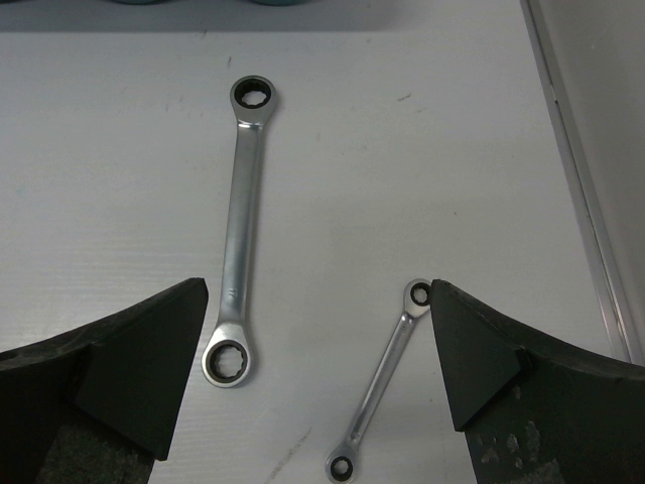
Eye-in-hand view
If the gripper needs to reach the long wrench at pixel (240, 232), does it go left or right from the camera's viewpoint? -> left
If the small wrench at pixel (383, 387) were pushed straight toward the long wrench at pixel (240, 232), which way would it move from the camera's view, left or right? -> left
